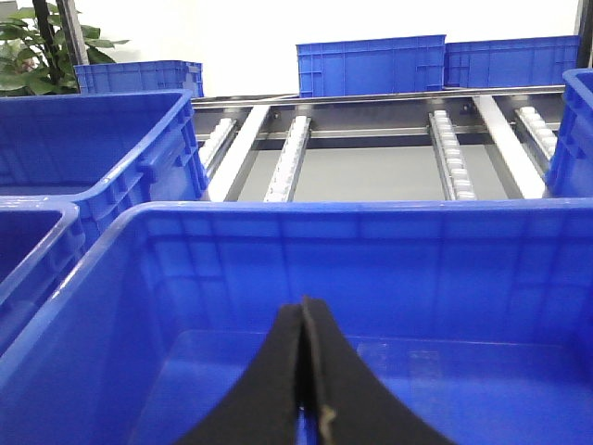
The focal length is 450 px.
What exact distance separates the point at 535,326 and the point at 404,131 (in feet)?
1.999

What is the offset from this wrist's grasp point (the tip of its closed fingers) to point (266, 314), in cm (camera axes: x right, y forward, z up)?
(-3.4, 33.5, -7.0)

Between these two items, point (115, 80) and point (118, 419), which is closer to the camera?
point (118, 419)

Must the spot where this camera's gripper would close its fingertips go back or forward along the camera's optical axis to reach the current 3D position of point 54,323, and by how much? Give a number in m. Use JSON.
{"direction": "forward", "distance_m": 0.191}

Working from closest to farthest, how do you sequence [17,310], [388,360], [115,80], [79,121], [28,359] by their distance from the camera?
[28,359]
[17,310]
[388,360]
[79,121]
[115,80]

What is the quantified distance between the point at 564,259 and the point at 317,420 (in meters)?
0.366

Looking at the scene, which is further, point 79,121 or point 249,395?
point 79,121

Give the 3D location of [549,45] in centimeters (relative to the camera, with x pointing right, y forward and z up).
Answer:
(75.6, 138.5, 50.4)

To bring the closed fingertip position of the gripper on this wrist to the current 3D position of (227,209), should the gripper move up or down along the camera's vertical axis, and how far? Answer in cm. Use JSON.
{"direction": "up", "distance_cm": 3.5}

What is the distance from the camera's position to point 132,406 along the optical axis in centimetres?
39.7

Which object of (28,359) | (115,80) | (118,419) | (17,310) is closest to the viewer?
(28,359)

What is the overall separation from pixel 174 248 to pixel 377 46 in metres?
0.962

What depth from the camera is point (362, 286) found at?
41.6cm

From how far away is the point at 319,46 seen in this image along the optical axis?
1218 mm

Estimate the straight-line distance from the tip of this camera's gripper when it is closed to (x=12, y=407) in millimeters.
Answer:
245

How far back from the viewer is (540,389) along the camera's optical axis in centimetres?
39.2

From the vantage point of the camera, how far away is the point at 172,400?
41.9 cm

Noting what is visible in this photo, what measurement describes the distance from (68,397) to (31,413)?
34 millimetres

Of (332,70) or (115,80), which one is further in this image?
(115,80)

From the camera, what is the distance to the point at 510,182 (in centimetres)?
67.0

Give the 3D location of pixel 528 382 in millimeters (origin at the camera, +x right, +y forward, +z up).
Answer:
(199, 399, -148)

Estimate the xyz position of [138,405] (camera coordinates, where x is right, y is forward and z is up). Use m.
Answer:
(-0.143, 0.407, -0.171)

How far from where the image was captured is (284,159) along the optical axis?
81.2 centimetres

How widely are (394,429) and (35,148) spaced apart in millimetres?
846

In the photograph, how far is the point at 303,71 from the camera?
1241mm

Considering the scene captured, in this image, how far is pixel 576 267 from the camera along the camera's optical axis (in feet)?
1.234

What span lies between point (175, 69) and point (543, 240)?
1571 mm
